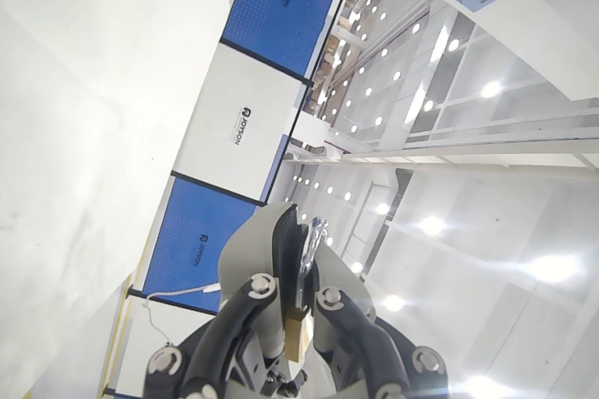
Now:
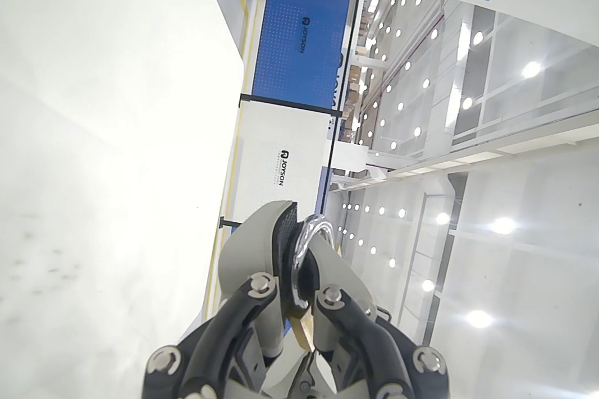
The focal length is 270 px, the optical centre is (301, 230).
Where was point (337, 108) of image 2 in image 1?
[309, 77]
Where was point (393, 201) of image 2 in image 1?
[342, 183]
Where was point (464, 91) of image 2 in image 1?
[428, 93]
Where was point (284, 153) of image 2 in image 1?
[246, 111]
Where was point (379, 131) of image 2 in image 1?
[343, 110]
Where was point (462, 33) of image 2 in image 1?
[440, 36]
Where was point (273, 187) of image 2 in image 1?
[228, 144]
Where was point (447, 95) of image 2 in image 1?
[412, 92]
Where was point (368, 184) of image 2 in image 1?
[322, 162]
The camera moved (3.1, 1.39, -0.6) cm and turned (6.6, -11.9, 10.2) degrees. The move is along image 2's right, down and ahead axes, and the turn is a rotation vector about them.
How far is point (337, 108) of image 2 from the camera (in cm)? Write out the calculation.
Match in image 1: (309, 77)
Lens distortion: small
Without the rotation = (309, 77) rotated by (-6.6, 11.9, -10.2) degrees = (340, 110)
Shift in x = 340 − 337 = 3 px, too small to triangulate
Estimated depth ≈ 289.1 cm
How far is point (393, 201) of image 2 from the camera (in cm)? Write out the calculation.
Match in image 1: (342, 183)
Lens distortion: small
Without the rotation = (342, 183) rotated by (-6.6, 11.9, -10.2) degrees = (394, 201)
Shift in x = 394 − 393 = 1 px, too small to triangulate
Estimated depth ≈ 1061.2 cm
